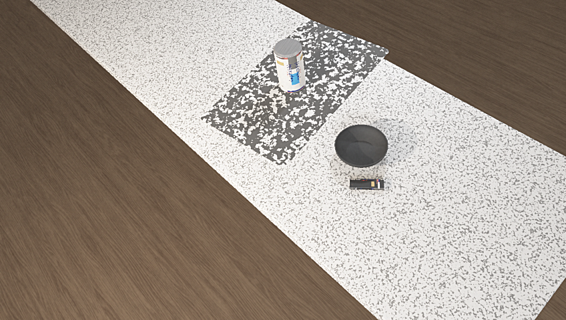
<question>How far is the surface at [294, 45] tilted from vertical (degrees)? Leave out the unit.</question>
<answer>90</answer>
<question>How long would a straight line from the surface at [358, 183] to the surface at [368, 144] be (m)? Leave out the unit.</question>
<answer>0.107</answer>
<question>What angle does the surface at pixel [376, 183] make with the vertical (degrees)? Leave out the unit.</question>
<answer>90</answer>
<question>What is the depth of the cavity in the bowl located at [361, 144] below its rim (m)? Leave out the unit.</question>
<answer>0.026</answer>
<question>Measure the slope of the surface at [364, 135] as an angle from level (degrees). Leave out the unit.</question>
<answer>34</answer>
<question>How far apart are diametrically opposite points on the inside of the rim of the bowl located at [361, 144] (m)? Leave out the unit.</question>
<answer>0.109</answer>
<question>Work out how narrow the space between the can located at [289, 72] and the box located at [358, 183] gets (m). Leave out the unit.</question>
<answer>0.289</answer>
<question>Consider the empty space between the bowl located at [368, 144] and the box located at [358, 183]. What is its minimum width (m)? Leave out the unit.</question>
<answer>0.023</answer>
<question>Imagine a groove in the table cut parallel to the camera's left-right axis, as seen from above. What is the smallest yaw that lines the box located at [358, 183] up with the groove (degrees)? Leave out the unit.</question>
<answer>6</answer>
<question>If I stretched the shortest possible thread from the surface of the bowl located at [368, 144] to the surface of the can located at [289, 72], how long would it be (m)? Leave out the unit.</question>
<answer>0.183</answer>
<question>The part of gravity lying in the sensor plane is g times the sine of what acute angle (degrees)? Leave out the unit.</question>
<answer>37</answer>
